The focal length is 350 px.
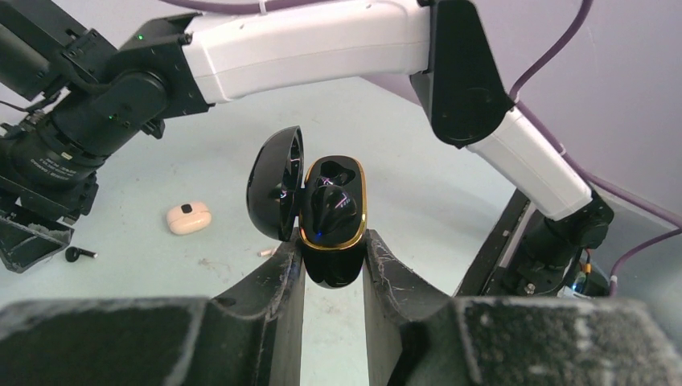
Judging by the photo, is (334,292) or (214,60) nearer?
(214,60)

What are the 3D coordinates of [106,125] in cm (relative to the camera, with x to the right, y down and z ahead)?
(-19.3, -5.5, 27.9)

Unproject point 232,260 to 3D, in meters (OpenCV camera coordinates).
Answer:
(-0.142, 0.085, 0.438)

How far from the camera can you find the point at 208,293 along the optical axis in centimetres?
40.3

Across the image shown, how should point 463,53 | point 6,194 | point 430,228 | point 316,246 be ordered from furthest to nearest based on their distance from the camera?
1. point 430,228
2. point 6,194
3. point 463,53
4. point 316,246

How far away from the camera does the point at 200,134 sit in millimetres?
609

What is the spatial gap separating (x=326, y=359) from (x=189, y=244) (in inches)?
8.92

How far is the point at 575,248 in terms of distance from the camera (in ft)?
1.51

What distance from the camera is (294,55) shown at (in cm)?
25.6

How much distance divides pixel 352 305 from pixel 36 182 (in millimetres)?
337

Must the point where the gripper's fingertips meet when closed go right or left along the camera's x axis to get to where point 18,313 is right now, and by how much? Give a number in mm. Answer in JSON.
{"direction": "left", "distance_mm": 29}

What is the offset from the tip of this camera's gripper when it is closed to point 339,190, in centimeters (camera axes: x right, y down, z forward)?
(0.1, -1.9, -3.0)

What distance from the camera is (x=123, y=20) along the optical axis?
619mm

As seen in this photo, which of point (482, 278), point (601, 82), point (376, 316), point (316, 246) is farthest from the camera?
point (601, 82)

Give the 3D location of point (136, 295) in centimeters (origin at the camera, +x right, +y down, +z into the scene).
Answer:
(-23.3, 11.5, 38.6)

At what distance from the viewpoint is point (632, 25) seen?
564mm

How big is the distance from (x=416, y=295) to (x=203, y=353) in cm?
5.2

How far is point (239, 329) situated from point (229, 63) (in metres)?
0.25

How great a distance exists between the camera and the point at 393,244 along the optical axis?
50.1 centimetres

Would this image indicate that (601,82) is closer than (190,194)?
No

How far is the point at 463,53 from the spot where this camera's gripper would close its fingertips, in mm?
171

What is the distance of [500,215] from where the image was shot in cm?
58.4

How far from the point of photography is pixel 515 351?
32 millimetres

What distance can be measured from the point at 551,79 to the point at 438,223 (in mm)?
393

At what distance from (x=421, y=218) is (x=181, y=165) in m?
0.39

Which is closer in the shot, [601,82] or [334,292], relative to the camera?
[334,292]

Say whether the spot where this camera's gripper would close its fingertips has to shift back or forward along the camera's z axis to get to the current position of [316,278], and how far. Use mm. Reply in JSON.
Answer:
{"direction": "back", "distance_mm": 29}
